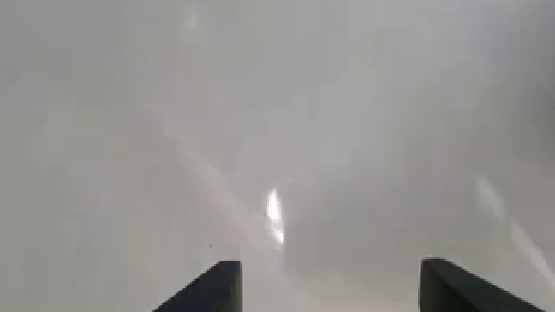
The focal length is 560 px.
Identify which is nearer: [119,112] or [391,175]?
[391,175]

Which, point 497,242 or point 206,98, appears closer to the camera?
point 497,242

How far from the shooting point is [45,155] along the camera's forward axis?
1.018 ft

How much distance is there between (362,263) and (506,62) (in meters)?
0.119

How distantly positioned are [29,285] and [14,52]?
0.130 metres

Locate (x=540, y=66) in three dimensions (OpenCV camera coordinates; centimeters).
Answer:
(12.6, -4.3, 26.7)

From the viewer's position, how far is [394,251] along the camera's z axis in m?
0.272

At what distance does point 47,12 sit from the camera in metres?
0.316

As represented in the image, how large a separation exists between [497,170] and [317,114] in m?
0.092

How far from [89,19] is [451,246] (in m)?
0.224

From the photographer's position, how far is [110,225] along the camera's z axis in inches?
11.84

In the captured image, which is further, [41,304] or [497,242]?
[41,304]

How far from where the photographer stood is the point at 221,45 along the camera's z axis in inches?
11.64

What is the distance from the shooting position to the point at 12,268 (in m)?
0.310

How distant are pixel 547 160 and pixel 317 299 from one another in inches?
5.10

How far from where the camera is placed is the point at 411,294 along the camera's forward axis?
0.882ft

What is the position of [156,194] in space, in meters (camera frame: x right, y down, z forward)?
(-0.064, 0.021, 0.297)

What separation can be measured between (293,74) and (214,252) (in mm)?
100

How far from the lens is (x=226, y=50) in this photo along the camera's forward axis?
0.295 m

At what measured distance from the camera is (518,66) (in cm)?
26.8

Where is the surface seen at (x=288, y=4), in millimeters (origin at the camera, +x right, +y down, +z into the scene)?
(6, -77, 291)
